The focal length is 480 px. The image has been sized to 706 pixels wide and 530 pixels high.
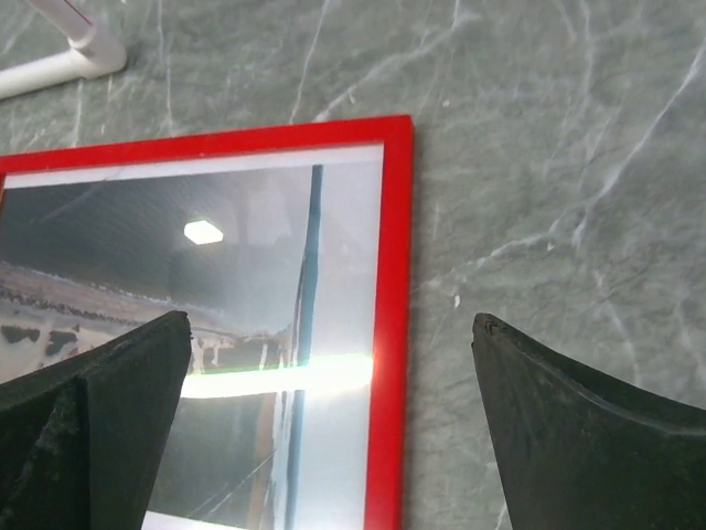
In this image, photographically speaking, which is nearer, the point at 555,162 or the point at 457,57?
the point at 555,162

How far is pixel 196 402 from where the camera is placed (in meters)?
0.359

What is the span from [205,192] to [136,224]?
0.071 meters

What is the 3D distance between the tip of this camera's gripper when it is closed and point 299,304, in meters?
0.211

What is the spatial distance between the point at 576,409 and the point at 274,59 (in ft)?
1.372

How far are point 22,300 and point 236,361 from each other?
23.1cm

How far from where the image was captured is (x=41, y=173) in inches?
18.20

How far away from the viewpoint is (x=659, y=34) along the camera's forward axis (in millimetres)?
336

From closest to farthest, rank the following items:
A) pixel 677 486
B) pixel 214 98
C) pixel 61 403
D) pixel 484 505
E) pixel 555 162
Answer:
pixel 677 486 < pixel 61 403 < pixel 484 505 < pixel 555 162 < pixel 214 98

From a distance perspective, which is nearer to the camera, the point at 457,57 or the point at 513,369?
the point at 513,369

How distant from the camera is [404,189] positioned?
0.342 metres

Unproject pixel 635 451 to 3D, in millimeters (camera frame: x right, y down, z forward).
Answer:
(38, 25, 65)

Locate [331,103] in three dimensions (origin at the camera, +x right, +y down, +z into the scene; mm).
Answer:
(-18, -135, 399)

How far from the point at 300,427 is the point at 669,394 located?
9.15 inches

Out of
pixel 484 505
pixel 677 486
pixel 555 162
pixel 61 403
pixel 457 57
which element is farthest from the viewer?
pixel 457 57

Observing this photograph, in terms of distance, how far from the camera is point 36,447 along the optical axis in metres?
0.076

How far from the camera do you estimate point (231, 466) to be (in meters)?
0.339

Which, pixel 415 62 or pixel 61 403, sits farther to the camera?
pixel 415 62

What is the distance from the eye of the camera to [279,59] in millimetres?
425

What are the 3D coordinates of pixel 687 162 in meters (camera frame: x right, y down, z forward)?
(0.218, -0.067, 0.311)

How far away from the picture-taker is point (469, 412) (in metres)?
0.314

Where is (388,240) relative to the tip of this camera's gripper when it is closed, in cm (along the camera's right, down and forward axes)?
(3.3, -3.6, 18.9)

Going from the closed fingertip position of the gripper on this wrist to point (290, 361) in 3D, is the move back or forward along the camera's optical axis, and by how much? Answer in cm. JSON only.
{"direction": "forward", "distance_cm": 19.7}

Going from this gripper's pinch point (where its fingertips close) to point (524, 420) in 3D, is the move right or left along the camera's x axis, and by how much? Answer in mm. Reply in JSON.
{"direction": "right", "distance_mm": 45}

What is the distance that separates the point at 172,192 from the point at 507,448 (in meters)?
0.373

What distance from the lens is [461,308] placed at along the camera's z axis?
1.085 ft

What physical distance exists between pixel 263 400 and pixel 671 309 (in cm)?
27.5
